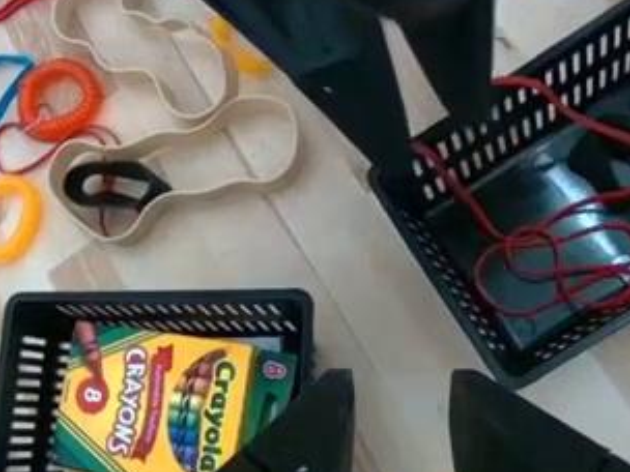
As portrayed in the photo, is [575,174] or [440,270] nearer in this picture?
[440,270]

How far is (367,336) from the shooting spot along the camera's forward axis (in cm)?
33.0

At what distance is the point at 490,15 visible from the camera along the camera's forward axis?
8.06 inches

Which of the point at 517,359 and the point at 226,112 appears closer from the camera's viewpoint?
the point at 517,359

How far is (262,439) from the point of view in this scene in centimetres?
7.7

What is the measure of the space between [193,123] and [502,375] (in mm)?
227

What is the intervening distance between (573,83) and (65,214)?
11.17 inches

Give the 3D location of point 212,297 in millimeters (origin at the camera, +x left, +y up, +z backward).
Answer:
(45, -28, -301)

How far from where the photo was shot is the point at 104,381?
32.4 centimetres

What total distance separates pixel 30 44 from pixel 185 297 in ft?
0.767

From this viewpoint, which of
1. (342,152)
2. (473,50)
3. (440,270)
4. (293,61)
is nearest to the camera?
(293,61)

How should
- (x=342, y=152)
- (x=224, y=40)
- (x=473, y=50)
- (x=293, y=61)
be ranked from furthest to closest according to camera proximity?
1. (x=224, y=40)
2. (x=342, y=152)
3. (x=473, y=50)
4. (x=293, y=61)

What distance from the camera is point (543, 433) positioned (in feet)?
0.253

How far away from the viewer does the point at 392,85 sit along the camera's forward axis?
178 mm

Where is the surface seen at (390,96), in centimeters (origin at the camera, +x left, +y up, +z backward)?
(-2.0, 3.6, -17.8)

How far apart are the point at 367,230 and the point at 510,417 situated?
26.4 cm

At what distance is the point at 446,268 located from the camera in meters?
0.302

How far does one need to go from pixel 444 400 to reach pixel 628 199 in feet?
0.417

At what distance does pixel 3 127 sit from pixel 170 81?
11.2 cm

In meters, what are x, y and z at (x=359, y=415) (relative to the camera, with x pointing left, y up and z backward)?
(-0.022, -0.087, -0.320)

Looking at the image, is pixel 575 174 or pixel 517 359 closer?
pixel 517 359

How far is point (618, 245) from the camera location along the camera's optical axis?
0.305m

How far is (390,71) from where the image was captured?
6.93 inches
